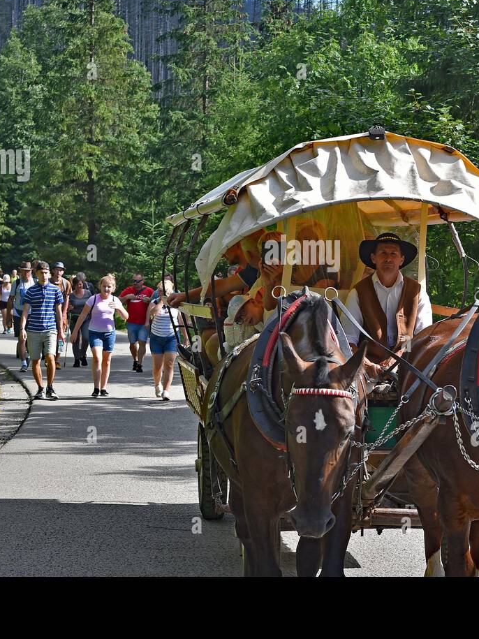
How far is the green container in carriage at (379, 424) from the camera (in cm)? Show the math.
Endpoints: (381, 404), (381, 450)
True size ≈ 27.8 cm
Size in pixels = 450 - 404 = 46 px
Focal length ≈ 1020 px
Depth = focal length · true size / size in pixels = 1020 · 27.8 / 46 = 616.4 cm
